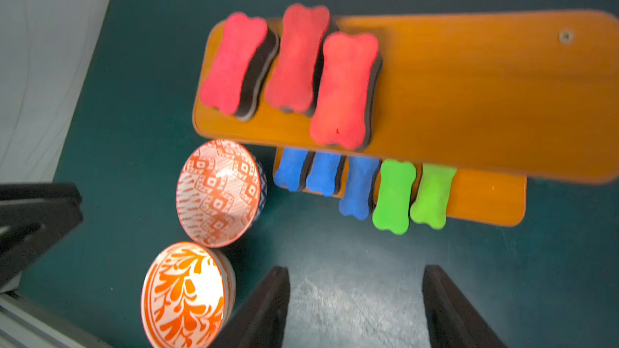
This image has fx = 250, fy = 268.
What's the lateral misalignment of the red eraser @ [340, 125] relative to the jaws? The lateral shift required before the jaws line up with the red eraser @ [340, 125] is 0.3 inches left.
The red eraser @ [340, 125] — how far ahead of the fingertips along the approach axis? The approach depth from the fingertips to the red eraser @ [340, 125] is about 3.2 inches.
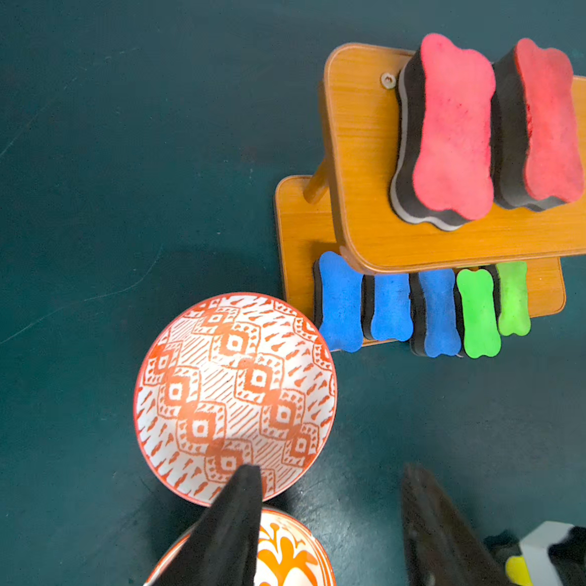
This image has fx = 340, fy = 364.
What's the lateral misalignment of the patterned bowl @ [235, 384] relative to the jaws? The lateral shift required before the jaws line up with the patterned bowl @ [235, 384] is 2.7 inches left.
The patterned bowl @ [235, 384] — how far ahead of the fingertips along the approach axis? The approach depth from the fingertips to the patterned bowl @ [235, 384] is about 4.9 inches.
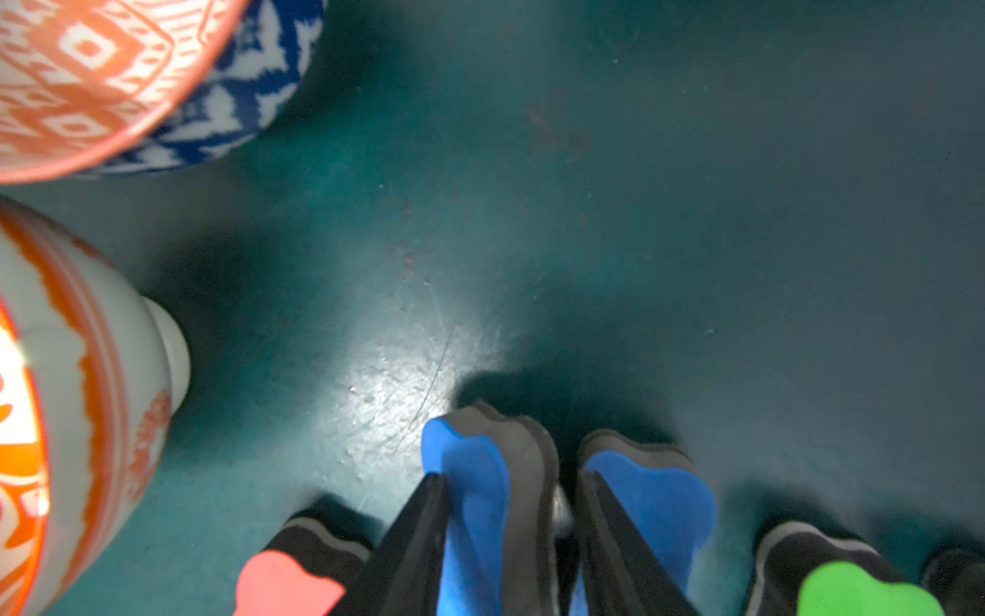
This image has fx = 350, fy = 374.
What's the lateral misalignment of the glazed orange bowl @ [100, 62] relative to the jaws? The lateral shift required before the jaws line up with the glazed orange bowl @ [100, 62] is 4.7 inches left.
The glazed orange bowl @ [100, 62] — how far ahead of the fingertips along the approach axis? The approach depth from the fingertips to the glazed orange bowl @ [100, 62] is about 2.1 inches.
